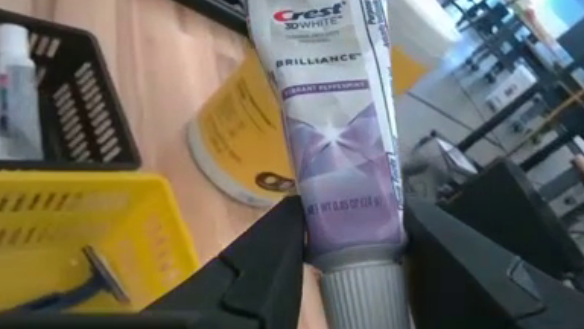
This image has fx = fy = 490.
Estimate how far from the lens pixel [189, 64] is. Answer in millimeters.
About 496 mm.
Give me the range from the camera to pixel [154, 25]. Answer in millimeters.
About 496 mm.
Kindly provide the distance between pixel [189, 64] and pixel [572, 148]. Answer in millimeters.
About 3087 mm.
how far away is pixel [292, 67] from the camera in this shot
Answer in millimeters.
About 105 mm.
